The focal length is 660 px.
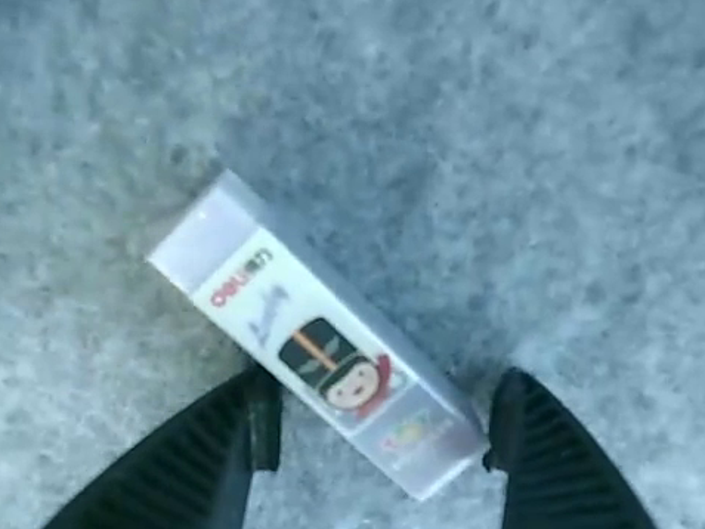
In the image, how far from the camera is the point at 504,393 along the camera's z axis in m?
0.119

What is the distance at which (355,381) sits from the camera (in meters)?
0.118

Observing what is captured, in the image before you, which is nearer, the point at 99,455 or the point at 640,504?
the point at 640,504

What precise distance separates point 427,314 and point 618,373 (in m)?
0.038

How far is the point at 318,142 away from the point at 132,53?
3.3 cm

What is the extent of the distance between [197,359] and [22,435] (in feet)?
0.120

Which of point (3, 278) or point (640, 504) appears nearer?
point (640, 504)

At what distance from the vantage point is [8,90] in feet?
0.346

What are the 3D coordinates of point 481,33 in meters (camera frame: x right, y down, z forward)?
(0.021, -0.037, 0.107)

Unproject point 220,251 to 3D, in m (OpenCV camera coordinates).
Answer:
(-0.022, -0.002, 0.110)

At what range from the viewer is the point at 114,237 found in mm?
114

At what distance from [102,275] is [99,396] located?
24 millimetres

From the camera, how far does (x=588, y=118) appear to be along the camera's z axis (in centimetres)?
11.3

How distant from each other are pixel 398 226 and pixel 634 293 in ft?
0.148

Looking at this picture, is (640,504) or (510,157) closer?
(640,504)

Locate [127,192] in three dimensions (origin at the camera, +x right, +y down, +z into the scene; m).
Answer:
(-0.038, -0.012, 0.112)

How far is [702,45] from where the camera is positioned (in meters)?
0.110

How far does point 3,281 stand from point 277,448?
56mm

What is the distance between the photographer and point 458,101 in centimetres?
11.1

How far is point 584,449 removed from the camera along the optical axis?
10.2 cm

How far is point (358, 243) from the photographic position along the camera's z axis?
0.384 feet
